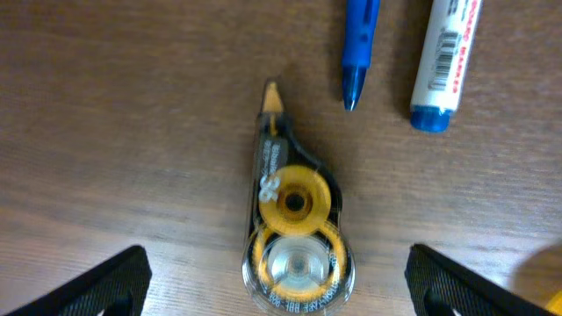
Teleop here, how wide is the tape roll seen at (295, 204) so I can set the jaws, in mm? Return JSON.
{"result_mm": 29}

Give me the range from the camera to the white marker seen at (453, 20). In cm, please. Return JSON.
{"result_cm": 10}

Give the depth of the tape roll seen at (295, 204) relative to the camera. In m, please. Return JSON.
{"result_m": 0.12}

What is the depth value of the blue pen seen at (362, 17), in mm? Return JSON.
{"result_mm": 107}

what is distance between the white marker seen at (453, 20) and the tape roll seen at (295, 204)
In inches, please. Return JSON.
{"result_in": 3}

